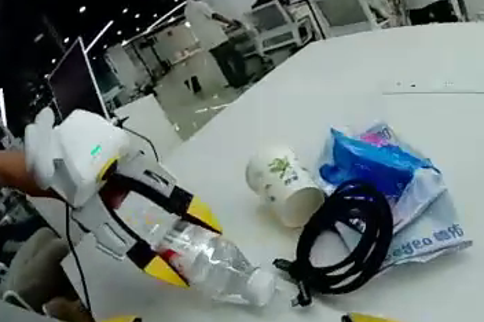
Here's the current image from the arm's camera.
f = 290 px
Q1. Ranking the objects by how close they appear to the image's bottom edge, closest first, does the cup rank above the bottle @ 208,262?
A1. no

Q2. Suppose the cup gets towed away from the bottle @ 208,262. Which side of the cup is at the front, left or right?
A2. right

Q3. An instruction says 'move ___ from the cup to reach the bottle @ 208,262' in the camera's view. Which word would make it wrong, right or left?
A3. right

